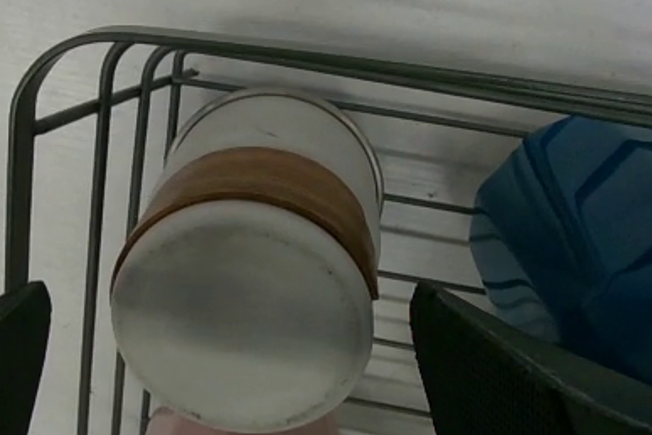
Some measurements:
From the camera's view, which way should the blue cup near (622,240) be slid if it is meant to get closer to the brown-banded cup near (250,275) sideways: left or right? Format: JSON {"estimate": "left"}
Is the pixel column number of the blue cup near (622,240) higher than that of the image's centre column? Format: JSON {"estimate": "yes"}
